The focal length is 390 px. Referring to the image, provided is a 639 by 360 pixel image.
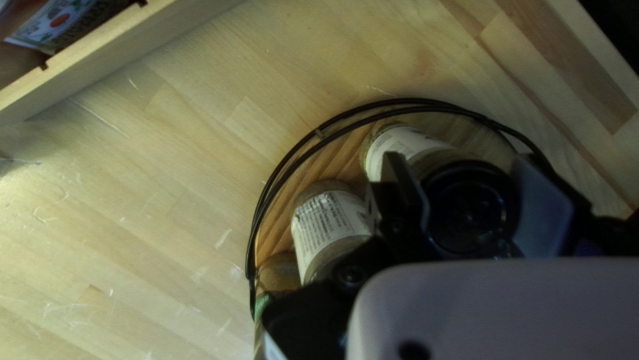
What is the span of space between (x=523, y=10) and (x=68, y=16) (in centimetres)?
29.2

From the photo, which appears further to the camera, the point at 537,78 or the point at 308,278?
the point at 537,78

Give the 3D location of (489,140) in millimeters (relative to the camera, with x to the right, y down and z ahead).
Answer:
(128, -30, 296)

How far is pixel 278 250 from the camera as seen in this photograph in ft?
0.951

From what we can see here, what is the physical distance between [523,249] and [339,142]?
0.494 ft

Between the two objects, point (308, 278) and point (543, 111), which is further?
point (543, 111)

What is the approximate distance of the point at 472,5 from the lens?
0.916 feet

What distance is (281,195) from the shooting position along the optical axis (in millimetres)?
272

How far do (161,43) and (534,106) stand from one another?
28.2cm

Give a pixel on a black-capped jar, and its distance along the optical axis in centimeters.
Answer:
[467,209], 16.2 centimeters

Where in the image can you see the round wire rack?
[416,101]

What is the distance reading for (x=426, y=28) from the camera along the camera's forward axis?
28.0 cm

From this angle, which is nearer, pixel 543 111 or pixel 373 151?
pixel 373 151

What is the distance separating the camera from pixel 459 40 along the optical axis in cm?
28.6

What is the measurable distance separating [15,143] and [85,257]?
0.096m

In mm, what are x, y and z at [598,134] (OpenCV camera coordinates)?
(230, -38, 324)

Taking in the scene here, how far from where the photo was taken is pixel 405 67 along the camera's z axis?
286 millimetres

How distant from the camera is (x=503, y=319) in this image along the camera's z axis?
70 mm

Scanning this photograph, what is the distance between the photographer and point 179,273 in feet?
1.016
